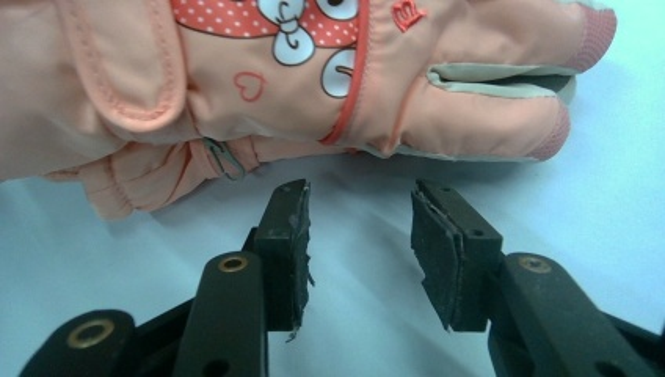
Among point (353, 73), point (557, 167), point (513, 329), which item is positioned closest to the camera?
point (513, 329)

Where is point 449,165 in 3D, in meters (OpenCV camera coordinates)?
(0.049, -0.009, 0.143)

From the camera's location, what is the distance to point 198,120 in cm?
8.9

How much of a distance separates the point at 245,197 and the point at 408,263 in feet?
0.244

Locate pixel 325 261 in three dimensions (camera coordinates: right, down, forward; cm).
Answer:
(-0.2, 2.8, 13.1)

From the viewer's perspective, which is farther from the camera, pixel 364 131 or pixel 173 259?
pixel 173 259

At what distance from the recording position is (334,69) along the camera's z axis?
3.44 inches

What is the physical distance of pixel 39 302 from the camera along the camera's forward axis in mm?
139

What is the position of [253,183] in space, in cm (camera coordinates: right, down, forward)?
(-3.5, -0.2, 15.3)

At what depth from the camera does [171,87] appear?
0.081m

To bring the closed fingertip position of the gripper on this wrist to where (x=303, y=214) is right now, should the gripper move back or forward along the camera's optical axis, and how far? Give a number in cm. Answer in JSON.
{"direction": "back", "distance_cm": 2.5}

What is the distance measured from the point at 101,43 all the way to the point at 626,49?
0.207 metres

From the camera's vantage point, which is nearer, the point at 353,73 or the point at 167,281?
the point at 353,73

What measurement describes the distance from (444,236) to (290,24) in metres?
0.062

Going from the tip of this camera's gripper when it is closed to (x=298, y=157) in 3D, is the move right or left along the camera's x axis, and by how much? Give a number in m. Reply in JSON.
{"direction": "left", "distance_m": 0.024}

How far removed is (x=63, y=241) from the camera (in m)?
0.151

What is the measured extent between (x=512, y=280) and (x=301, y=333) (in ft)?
0.261

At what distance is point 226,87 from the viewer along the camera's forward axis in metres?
0.085

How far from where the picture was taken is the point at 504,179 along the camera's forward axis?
13.6 centimetres

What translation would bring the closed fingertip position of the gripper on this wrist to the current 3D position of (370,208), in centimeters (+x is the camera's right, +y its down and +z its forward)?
(0.7, 0.2, 2.7)

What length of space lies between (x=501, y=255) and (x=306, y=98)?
0.193ft

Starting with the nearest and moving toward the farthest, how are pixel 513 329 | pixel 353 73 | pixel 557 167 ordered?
1. pixel 513 329
2. pixel 353 73
3. pixel 557 167

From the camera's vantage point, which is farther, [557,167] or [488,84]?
[557,167]

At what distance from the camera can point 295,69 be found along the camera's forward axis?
85 mm

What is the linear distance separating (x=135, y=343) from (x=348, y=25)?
81 millimetres

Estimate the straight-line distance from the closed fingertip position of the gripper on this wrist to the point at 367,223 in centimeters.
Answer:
2.6

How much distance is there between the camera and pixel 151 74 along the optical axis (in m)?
0.080
